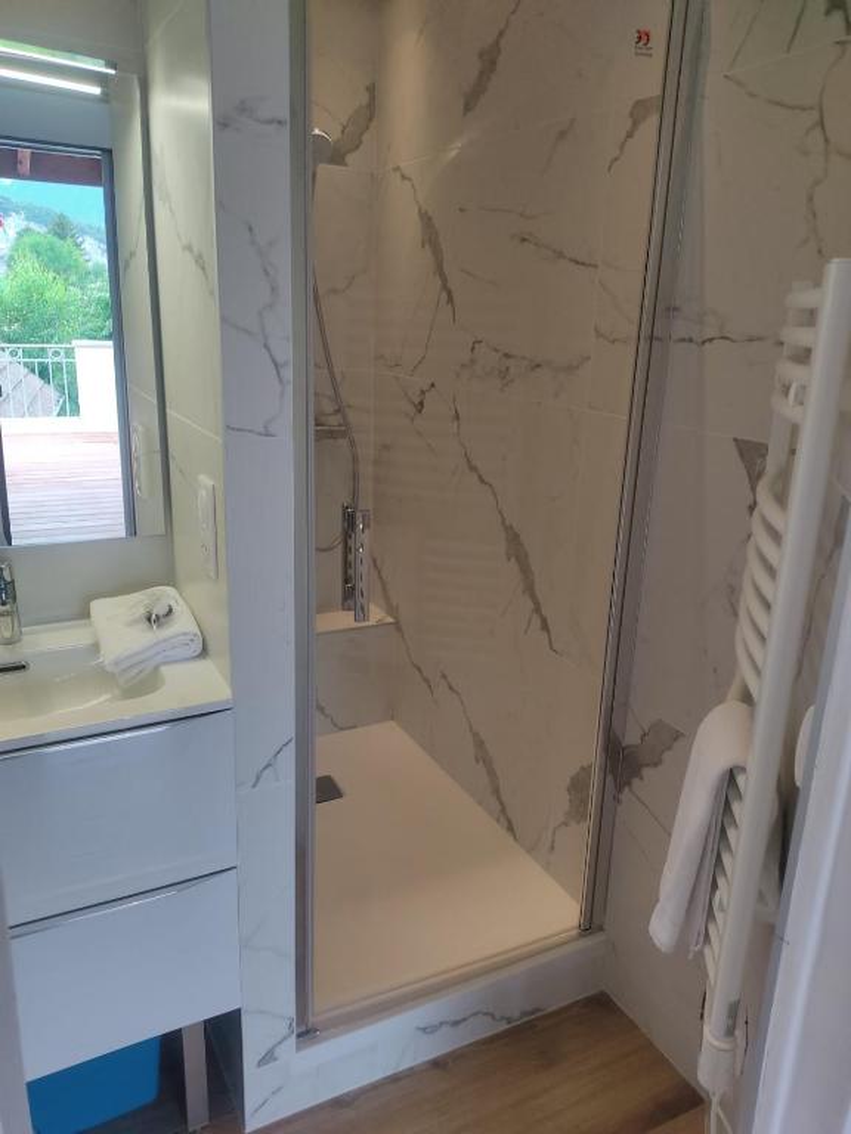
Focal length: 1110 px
estimated 3D distance, the cabinet drawer at column 124, row 972 to the cabinet drawer handle at column 104, row 908: 0.14m
more distant: the cabinet drawer at column 124, row 972 or the white towel on rail at column 698, row 826: the cabinet drawer
